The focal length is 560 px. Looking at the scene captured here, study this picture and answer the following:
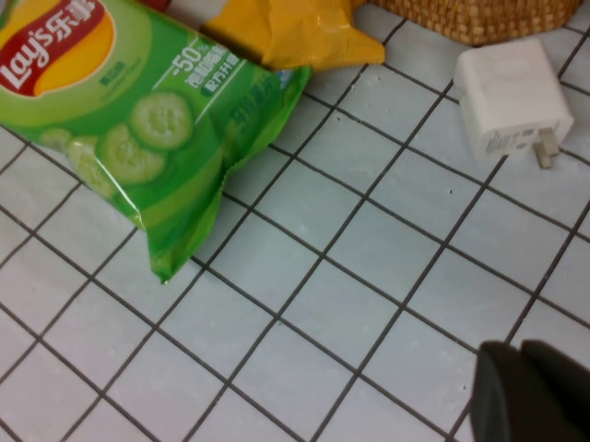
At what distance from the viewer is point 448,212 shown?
0.295 m

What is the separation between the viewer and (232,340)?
0.280 m

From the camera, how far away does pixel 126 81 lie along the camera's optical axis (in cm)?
28.3

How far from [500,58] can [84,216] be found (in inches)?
9.55

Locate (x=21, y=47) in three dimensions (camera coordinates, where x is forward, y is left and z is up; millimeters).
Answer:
(296, 142, 98)

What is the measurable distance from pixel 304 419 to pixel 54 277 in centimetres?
15.4

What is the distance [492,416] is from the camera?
0.104 metres

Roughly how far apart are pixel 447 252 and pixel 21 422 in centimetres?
22.6

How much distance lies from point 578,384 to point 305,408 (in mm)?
181

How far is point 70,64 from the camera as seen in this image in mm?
290

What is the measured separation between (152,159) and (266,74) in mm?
78

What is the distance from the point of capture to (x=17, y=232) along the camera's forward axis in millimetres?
319

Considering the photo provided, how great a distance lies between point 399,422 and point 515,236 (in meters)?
0.110

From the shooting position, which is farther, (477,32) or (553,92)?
(477,32)

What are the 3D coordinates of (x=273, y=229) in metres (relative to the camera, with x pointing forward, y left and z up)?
(0.302, 0.010, 0.002)

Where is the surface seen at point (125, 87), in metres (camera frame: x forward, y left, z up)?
(0.282, 0.083, 0.073)

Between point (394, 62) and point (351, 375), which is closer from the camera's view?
point (351, 375)

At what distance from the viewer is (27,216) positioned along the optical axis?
12.70 inches

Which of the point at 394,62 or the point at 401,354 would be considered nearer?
the point at 401,354

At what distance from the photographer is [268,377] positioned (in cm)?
27.0

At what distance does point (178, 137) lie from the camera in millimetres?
273
